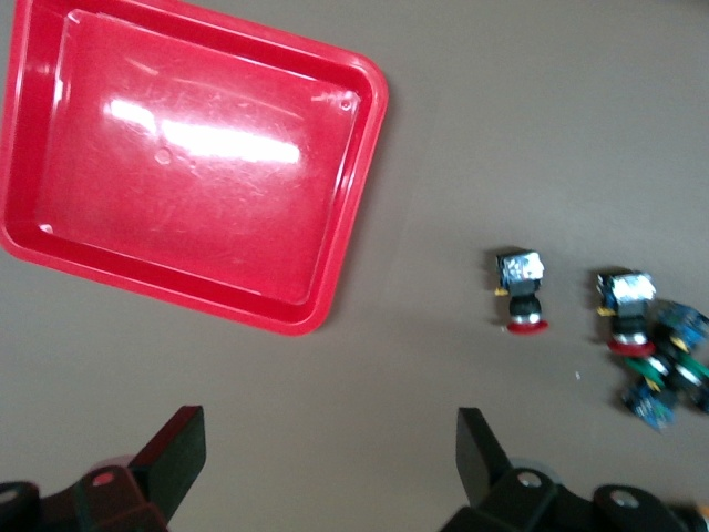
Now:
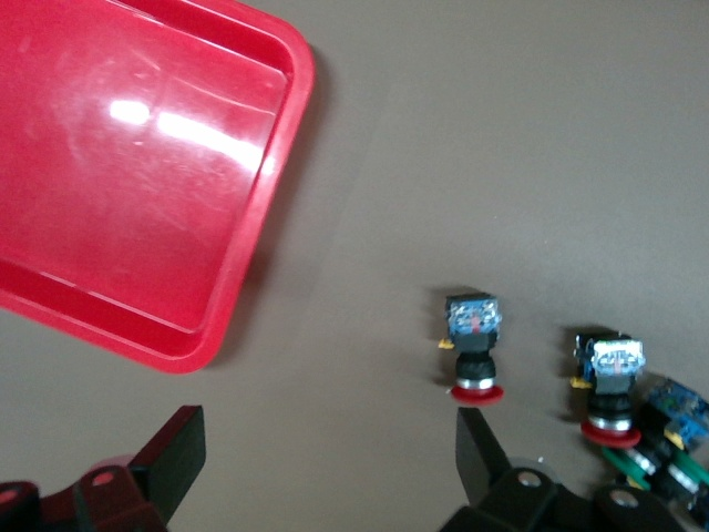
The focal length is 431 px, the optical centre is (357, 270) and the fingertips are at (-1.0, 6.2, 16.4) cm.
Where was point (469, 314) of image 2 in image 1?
[518, 266]
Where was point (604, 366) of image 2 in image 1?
[623, 296]
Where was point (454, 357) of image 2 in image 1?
[508, 301]
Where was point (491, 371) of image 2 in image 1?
[537, 308]
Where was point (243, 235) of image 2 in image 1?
[342, 224]
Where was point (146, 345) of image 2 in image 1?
[269, 316]
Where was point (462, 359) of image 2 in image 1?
[514, 302]
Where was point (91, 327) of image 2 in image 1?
[224, 306]
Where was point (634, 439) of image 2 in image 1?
[648, 348]
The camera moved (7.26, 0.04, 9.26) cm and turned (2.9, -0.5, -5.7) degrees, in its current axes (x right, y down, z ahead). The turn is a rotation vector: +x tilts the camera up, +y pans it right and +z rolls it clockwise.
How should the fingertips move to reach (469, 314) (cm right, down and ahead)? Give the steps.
In image 1: (518, 266)
Lens distortion: small
Without the rotation = (518, 266) rotated by (-2.9, 0.5, 5.7) degrees = (521, 304)
Parallax in x = 521 - 469 = 52 px
Pixels from centre = 521 - 357 = 164 px
Depth = (focal length * move right - pixels from centre * move ahead) / parallax = (431 * 7.26 - 164 * 9.26) / 52 = (3129.06 - 1518.64) / 52 = 1610.42 / 52 = 31.0 cm
Right of the camera = (x - centre x) * depth / focal length = (469 - 357) * 31.0 / 431 = 8.1 cm
Down from the camera = (y - centre y) * depth / focal length = (314 - 270) * 31.0 / 431 = 3.2 cm
From the fingertips = (right, down, depth) - fingertips = (8.1, 3.2, 31.0) - (-1.0, 6.2, 16.4) = (9.1, -3.0, 14.6) cm
Between the fingers? no
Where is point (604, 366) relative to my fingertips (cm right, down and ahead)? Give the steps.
In image 1: (623, 296)
Lens distortion: small
Without the rotation = (623, 296) rotated by (-2.9, 0.5, 5.7) degrees = (625, 345)
Parallax in x = 625 - 604 = 21 px
Pixels from centre = 625 - 357 = 268 px
Depth = (focal length * move right - pixels from centre * move ahead) / parallax = (431 * 7.26 - 268 * 9.26) / 21 = (3129.06 - 2481.68) / 21 = 647.38 / 21 = 30.8 cm
Right of the camera = (x - centre x) * depth / focal length = (604 - 357) * 30.8 / 431 = 17.7 cm
Down from the camera = (y - centre y) * depth / focal length = (366 - 270) * 30.8 / 431 = 6.9 cm
From the fingertips = (right, down, depth) - fingertips = (17.7, 6.9, 30.8) - (-1.0, 6.2, 16.4) = (18.7, 0.7, 14.4) cm
Between the fingers? no
